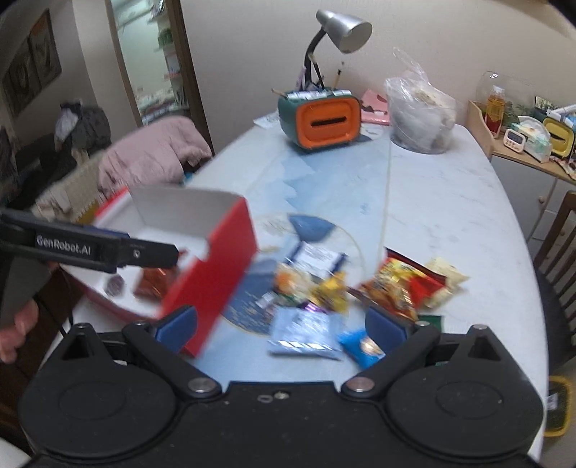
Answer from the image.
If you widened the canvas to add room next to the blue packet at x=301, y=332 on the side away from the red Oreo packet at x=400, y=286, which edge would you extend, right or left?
Left
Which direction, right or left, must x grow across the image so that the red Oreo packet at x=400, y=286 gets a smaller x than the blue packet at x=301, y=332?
Left
